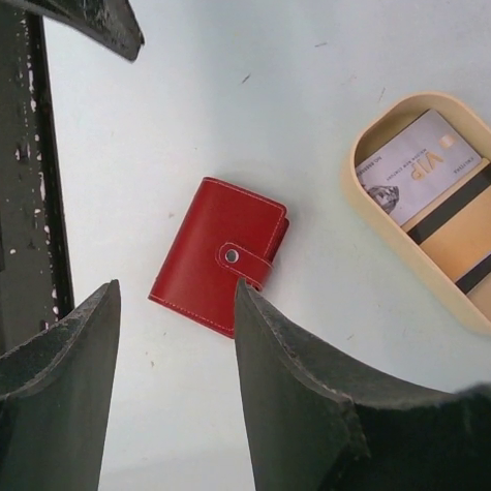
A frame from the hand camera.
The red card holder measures 74 mm across.
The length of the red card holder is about 104 mm.
